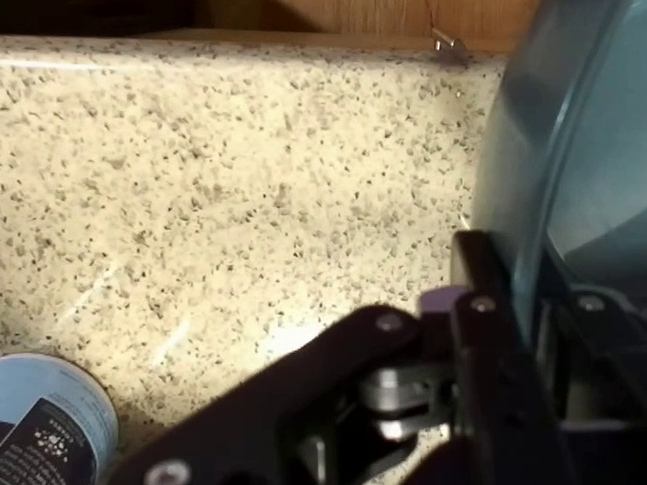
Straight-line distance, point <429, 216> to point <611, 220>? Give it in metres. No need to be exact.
Somewhere around 0.13 m.
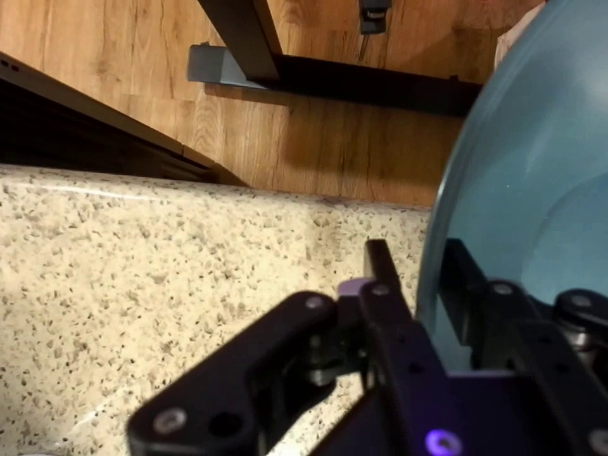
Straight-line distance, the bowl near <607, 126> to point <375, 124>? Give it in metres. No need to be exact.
Somewhere around 0.94 m.
